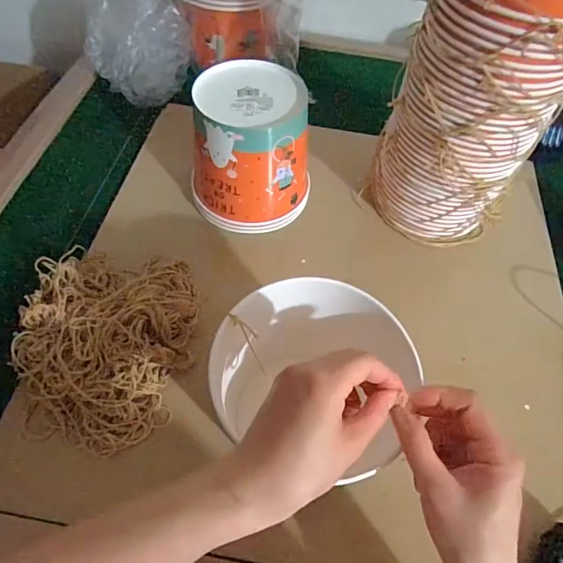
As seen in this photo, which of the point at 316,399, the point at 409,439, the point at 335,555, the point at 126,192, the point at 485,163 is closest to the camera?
the point at 316,399

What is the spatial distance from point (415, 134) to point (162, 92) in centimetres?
41.9

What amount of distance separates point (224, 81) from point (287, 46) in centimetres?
24.3

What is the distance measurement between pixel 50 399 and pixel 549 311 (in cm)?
56.2

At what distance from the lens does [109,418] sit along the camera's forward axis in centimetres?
41.8

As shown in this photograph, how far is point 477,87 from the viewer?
16.42 inches

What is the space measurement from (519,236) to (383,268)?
1.137 ft

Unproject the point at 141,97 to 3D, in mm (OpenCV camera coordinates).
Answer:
(-220, -289, 682)

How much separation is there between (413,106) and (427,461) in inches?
14.58

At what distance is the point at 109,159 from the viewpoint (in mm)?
648

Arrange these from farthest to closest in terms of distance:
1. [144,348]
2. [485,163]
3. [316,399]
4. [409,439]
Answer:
[485,163]
[144,348]
[409,439]
[316,399]

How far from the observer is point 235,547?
36.8 cm

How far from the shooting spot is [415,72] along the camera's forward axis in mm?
456

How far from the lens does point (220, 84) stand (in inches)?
19.69

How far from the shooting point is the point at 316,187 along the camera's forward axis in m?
0.881

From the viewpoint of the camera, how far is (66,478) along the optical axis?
15.83 inches

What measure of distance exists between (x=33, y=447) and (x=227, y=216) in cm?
32.5

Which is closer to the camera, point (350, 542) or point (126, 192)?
point (350, 542)

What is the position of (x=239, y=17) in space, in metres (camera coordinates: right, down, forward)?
(-0.063, -0.394, 0.650)

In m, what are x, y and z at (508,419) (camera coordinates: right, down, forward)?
(0.244, 0.148, 0.468)

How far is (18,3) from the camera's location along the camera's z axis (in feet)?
3.720

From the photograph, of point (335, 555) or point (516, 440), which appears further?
point (516, 440)
